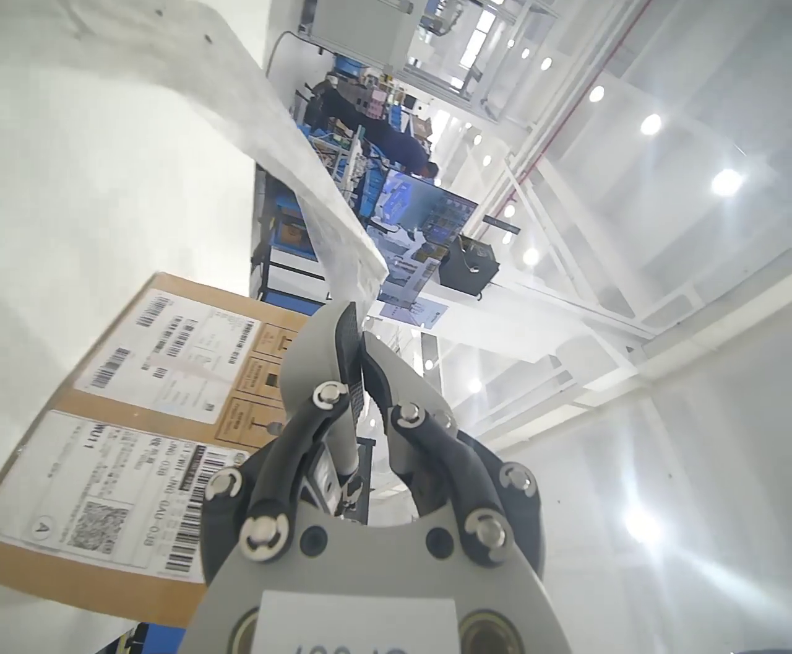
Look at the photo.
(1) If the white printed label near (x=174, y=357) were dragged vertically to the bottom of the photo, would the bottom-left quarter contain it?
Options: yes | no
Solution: yes
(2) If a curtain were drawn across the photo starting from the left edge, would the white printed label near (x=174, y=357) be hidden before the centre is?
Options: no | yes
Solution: yes
